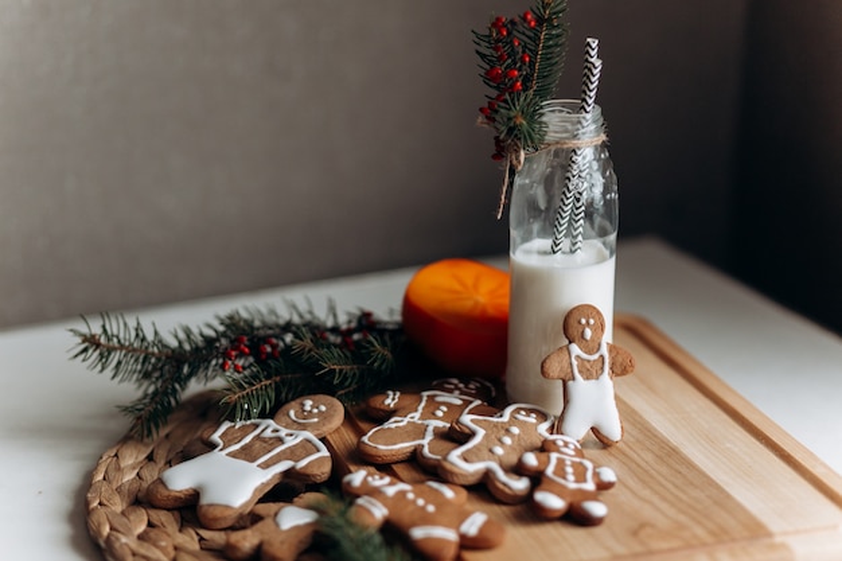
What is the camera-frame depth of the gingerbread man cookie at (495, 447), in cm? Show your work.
Edges: (534, 406), (499, 500)
Physical size across the line of sight ≈ 8.5 cm
Size in pixels = √((534 - 499)² + (500 - 406)²) = 100 px
Focal length ≈ 1020 px
Depth = focal length · physical size / size in pixels = 1020 · 8.5 / 100 = 86.7 cm
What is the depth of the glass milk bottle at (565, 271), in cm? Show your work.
Edges: (567, 99), (559, 415)
Physical size across the line of sight ≈ 29.2 cm
Size in pixels = √((567 - 559)² + (415 - 99)²) = 316 px
Depth = focal length · physical size / size in pixels = 1020 · 29.2 / 316 = 94.3 cm
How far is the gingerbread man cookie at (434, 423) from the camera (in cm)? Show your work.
Edges: (366, 411), (496, 411)
Physical size across the line of sight ≈ 11.9 cm
Size in pixels = 496 - 366 = 130 px
Depth = focal length · physical size / size in pixels = 1020 · 11.9 / 130 = 93.4 cm
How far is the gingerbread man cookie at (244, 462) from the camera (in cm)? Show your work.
Edges: (147, 502), (344, 408)
Physical size across the line of sight ≈ 18.6 cm
Size in pixels = √((344 - 147)² + (502 - 408)²) = 218 px
Depth = focal length · physical size / size in pixels = 1020 · 18.6 / 218 = 87.0 cm
